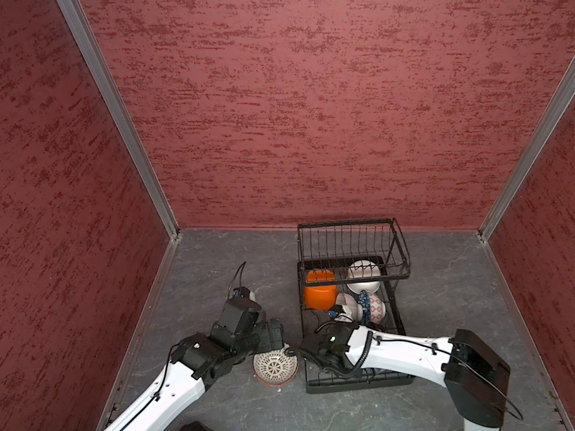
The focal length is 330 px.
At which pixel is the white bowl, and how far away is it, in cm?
(371, 287), 101.1 cm
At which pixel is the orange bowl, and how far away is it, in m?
(321, 297), 0.972 m
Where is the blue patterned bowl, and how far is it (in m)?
(373, 308), 0.893 m
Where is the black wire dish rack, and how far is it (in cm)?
(345, 269), 109.0 cm
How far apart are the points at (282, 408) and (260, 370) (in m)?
0.111
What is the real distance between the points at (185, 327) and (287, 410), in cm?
39.4
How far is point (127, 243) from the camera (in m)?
0.975
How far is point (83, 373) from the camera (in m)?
0.792
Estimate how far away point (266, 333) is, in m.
0.696
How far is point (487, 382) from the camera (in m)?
0.453
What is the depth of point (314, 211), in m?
1.207
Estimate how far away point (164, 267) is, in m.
1.185
